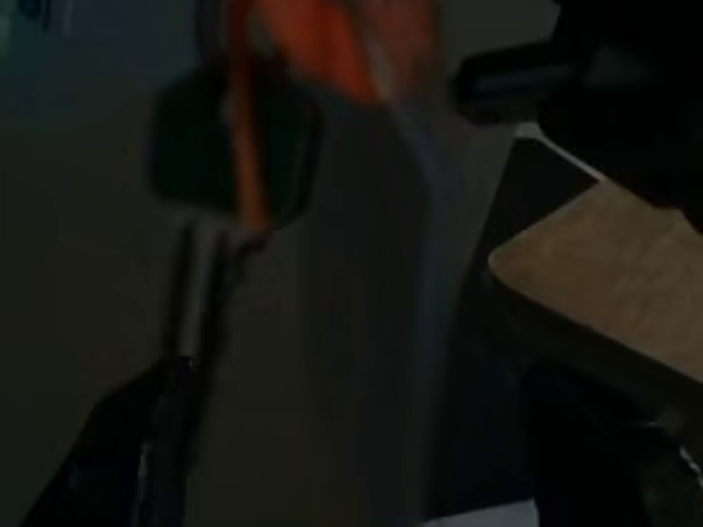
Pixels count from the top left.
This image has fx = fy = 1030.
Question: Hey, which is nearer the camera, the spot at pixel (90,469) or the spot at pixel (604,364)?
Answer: the spot at pixel (90,469)

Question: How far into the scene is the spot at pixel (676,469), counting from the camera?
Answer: about 8.3 cm

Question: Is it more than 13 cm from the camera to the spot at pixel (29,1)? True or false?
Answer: true

